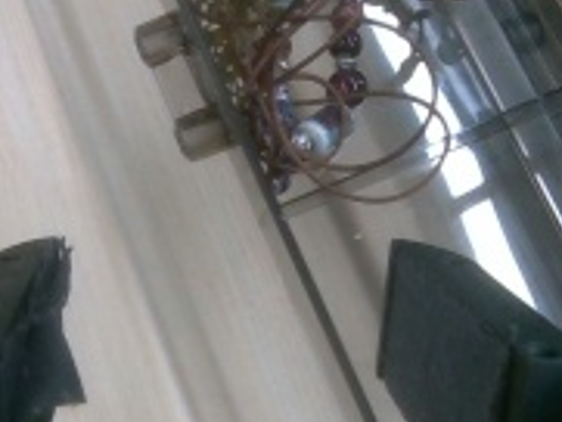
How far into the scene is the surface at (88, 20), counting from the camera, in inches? 9 inches
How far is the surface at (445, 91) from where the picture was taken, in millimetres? 253 millimetres
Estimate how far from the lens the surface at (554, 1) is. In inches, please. 11 inches
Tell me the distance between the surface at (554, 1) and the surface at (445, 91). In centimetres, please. 6 centimetres
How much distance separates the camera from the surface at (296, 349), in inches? 9 inches
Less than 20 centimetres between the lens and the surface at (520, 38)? No
